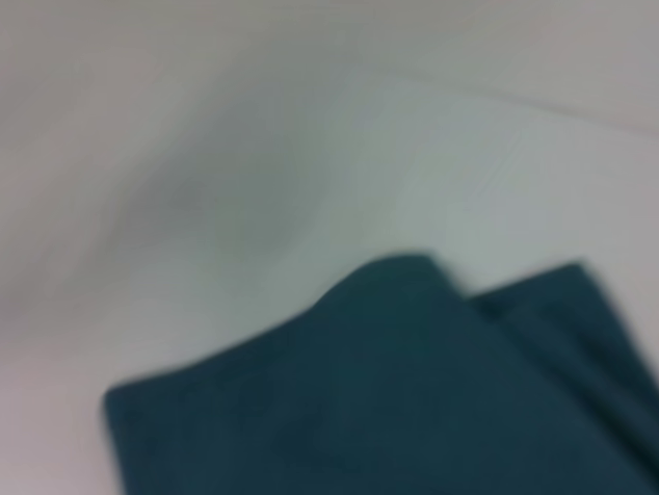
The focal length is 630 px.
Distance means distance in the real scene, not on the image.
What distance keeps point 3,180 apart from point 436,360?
353 millimetres

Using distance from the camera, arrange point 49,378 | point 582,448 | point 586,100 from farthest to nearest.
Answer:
point 586,100, point 49,378, point 582,448

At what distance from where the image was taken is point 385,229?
16.40 inches

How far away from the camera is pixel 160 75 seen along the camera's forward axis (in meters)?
0.53

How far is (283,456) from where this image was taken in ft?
1.12

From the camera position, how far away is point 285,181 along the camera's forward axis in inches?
17.71

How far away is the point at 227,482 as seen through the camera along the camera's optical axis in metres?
0.34

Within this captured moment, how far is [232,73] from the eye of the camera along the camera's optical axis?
1.720 feet

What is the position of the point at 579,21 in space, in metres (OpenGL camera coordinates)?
(0.200, 0.181, -0.507)

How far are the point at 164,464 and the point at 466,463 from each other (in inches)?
6.36

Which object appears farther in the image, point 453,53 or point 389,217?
point 453,53

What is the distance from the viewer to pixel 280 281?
1.328ft

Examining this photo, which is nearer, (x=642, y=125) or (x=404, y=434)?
(x=404, y=434)

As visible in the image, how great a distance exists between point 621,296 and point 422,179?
14.7 centimetres

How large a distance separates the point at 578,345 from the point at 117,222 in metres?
0.31

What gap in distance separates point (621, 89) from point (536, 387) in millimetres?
244

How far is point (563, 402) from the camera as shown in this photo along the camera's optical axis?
1.098 feet

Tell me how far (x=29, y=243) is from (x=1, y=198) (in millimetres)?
56

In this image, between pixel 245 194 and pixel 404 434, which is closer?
pixel 404 434

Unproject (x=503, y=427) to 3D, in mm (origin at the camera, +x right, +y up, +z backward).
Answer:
(92, -95, -332)

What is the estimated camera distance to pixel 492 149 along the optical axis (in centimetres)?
44.3

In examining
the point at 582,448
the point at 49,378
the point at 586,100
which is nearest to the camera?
the point at 582,448

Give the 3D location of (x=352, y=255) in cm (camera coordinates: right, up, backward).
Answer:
(1.5, -0.5, -40.9)
